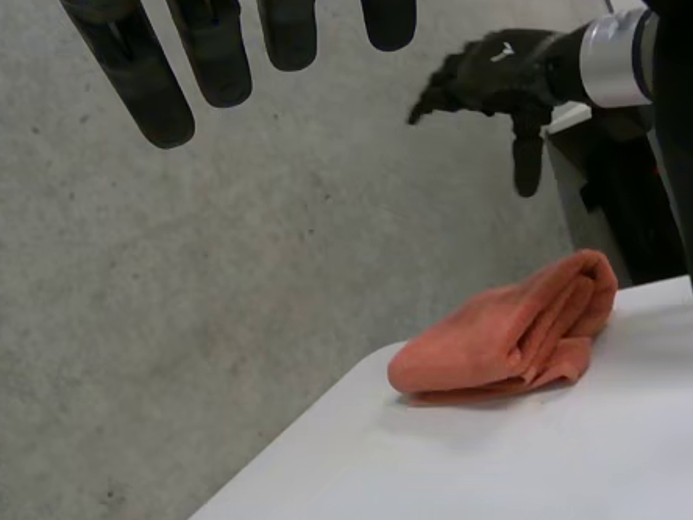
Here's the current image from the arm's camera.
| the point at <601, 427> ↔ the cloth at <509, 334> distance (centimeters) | 11.5 |
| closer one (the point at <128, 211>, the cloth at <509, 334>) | cloth at <509, 334> |
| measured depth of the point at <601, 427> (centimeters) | 45.0 |
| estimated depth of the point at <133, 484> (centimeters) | 65.8 |
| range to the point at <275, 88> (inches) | 37.6 |
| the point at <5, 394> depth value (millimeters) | 600 |
